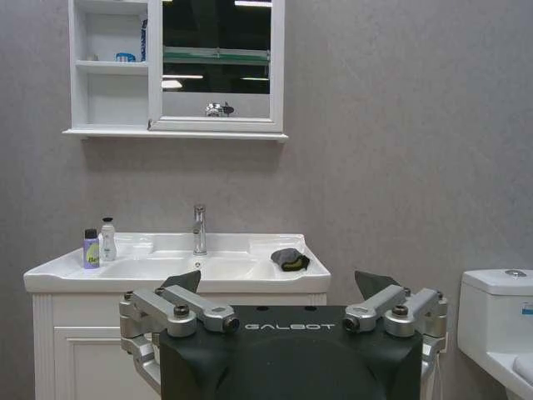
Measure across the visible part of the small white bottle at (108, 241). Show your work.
Actual span ≈ 13.5 cm
Endpoints: (108, 217), (108, 261)
Apparent span = 261 - 217 = 44 px
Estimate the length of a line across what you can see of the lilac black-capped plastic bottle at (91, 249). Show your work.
Actual span ≈ 11.5 cm
Endpoints: (91, 228), (91, 268)
Apparent span = 268 - 228 = 40 px
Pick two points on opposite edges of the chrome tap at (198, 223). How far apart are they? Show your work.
Actual span ≈ 17.6 cm
Endpoints: (198, 204), (200, 255)
Apparent span = √((200 - 198)² + (255 - 204)²) = 51 px
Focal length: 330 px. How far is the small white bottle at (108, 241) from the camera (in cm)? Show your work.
Distance = focal length · actual span / apparent span = 330 · 13.5 / 44 = 101.2 cm
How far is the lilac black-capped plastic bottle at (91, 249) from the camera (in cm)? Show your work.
Distance = focal length · actual span / apparent span = 330 · 11.5 / 40 = 94.9 cm
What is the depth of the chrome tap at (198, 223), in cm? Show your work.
Distance = focal length · actual span / apparent span = 330 · 17.6 / 51 = 113.9 cm
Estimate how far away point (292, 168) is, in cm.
115.2
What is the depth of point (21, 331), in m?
1.177
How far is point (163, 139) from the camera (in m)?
1.135
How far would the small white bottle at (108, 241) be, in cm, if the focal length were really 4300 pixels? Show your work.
Distance = focal length · actual span / apparent span = 4300 · 13.5 / 44 = 1319.3 cm
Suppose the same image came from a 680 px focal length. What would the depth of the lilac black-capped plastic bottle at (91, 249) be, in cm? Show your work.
Distance = focal length · actual span / apparent span = 680 · 11.5 / 40 = 195.5 cm
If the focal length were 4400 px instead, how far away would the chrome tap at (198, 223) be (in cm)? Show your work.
Distance = focal length · actual span / apparent span = 4400 · 17.6 / 51 = 1518.4 cm
